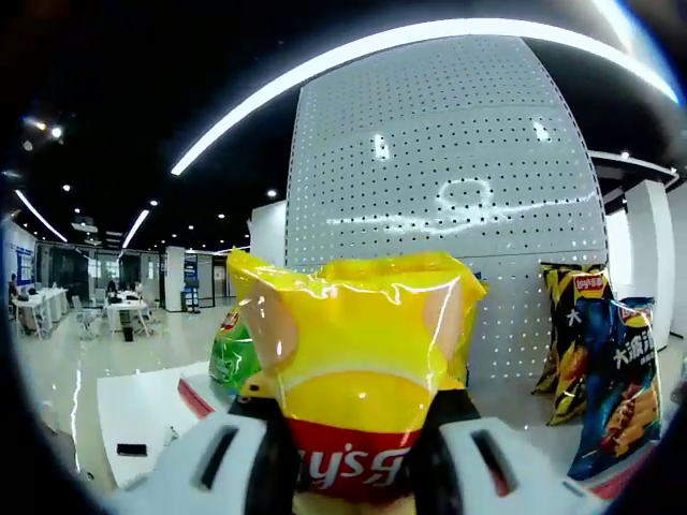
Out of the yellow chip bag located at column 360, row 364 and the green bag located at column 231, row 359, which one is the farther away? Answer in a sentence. The green bag, it's more distant.
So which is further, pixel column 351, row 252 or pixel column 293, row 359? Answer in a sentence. The more distant is pixel column 351, row 252.
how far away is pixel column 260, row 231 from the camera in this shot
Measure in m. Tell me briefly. Roughly 3.234 m.
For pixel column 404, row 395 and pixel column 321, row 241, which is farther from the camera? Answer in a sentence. That's pixel column 321, row 241.
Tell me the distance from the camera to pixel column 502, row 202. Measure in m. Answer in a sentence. It's 0.314 m away.
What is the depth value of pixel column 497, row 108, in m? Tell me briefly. 0.308 m from the camera.
